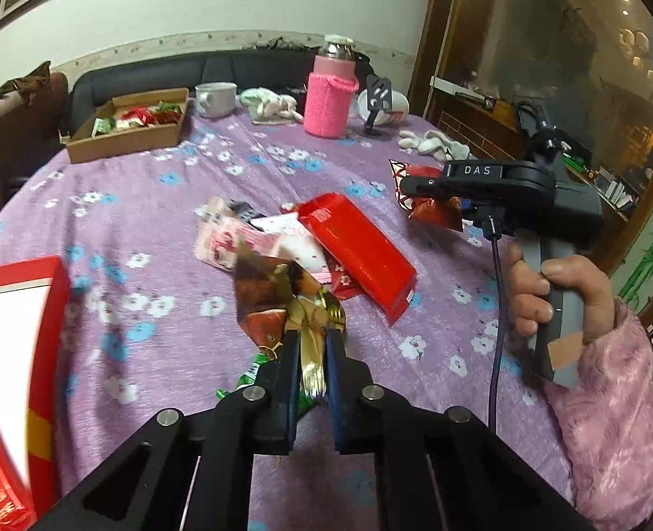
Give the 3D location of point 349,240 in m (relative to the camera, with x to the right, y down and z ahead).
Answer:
(0.017, -0.018, 0.205)

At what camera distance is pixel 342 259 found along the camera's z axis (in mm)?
201

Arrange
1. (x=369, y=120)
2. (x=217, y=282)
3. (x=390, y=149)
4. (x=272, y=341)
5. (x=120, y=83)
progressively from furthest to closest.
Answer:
(x=120, y=83) > (x=369, y=120) > (x=390, y=149) > (x=217, y=282) > (x=272, y=341)

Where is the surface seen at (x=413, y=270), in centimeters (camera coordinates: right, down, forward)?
(7.2, 0.4, 22.7)

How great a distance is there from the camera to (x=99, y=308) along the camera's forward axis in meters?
0.15

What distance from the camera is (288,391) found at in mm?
82

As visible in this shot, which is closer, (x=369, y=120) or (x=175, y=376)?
(x=175, y=376)

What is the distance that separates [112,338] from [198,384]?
6.7 cm

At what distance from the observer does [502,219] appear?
0.19 meters

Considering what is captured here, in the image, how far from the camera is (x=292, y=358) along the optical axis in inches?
3.82

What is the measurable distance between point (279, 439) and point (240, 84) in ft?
5.02

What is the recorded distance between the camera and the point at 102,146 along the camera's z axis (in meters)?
0.30

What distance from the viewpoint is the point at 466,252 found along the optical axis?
0.931ft

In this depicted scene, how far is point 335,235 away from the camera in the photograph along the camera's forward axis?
20.1cm

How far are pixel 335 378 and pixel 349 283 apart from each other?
0.431ft

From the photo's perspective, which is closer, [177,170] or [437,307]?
[437,307]

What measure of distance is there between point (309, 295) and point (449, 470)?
106 millimetres

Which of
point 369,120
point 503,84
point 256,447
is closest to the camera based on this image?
point 256,447

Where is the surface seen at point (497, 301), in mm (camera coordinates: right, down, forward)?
(166, 35, 236)

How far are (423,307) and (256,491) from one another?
7.02 inches

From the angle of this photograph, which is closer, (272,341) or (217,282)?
(272,341)

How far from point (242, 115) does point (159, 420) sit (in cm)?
56.4

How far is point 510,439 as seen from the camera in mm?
139
